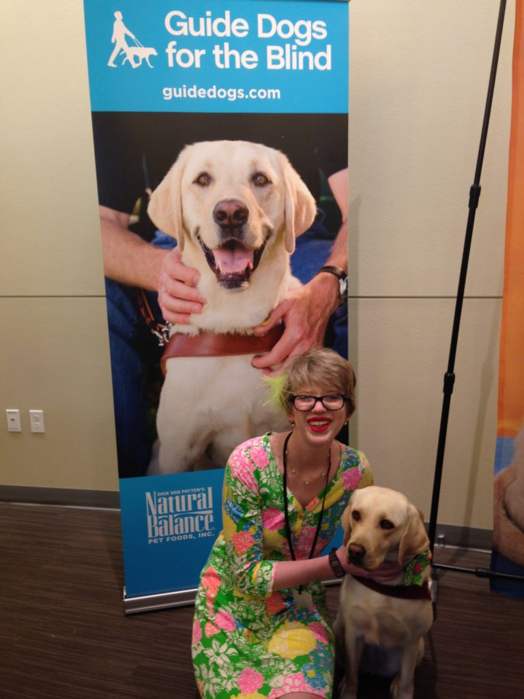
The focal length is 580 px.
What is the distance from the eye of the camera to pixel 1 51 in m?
2.63

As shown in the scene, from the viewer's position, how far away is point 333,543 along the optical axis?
237 centimetres

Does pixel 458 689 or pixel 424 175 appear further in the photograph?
pixel 424 175

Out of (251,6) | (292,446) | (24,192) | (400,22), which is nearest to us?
(292,446)

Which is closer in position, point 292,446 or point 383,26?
point 292,446

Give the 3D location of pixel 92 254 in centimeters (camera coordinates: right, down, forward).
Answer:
(-81, -45, 279)

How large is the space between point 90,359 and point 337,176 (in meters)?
1.52

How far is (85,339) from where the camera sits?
113 inches

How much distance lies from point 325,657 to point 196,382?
41.3 inches

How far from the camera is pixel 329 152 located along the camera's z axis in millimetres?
2146

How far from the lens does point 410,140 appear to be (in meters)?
2.43

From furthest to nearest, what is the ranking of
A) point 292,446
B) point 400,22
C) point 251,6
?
point 400,22
point 251,6
point 292,446

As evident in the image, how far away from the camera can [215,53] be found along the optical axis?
200 cm

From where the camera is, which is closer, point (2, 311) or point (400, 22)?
point (400, 22)

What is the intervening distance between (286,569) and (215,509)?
2.90ft

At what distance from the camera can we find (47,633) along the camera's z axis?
6.94ft

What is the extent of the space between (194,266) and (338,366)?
85 cm

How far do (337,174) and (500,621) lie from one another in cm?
176

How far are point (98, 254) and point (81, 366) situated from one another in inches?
22.3

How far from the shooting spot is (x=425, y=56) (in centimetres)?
235

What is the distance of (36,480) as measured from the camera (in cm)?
311

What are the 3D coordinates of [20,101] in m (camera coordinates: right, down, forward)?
(-1.11, -1.14, 2.67)

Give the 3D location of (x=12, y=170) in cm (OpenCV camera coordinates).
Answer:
(-118, -85, 276)
